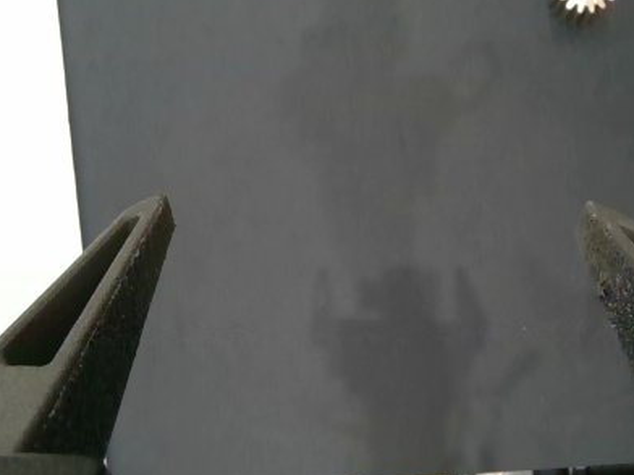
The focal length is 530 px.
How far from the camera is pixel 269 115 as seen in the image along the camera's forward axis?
434 mm

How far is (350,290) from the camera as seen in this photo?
42.3cm

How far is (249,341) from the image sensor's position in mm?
435

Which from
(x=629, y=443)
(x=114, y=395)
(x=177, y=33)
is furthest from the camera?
(x=177, y=33)

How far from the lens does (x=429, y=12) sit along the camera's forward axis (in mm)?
415

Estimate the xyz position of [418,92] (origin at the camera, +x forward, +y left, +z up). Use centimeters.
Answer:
(41.6, -8.1, 11.6)

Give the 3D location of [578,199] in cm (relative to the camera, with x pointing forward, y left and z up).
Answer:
(39.5, -20.1, 2.9)

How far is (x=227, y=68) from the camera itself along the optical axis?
0.441 meters

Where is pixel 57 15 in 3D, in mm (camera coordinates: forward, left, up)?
(467, 230, 198)

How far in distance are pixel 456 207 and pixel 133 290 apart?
342 millimetres

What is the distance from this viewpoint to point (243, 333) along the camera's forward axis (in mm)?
436

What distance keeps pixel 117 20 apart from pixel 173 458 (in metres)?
0.379

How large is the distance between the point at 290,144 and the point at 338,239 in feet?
0.289

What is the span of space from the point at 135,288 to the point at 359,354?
1.101 feet

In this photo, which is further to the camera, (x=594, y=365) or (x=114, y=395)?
(x=594, y=365)

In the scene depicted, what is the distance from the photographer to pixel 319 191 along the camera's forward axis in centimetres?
42.7

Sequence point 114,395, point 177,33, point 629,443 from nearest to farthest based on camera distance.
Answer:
point 114,395 < point 629,443 < point 177,33

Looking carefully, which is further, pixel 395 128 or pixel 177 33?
pixel 177 33

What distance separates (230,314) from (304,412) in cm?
10.1

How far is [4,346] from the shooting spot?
0.260ft

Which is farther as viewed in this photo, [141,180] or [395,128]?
[141,180]

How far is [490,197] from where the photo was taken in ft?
1.332

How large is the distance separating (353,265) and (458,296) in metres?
0.086
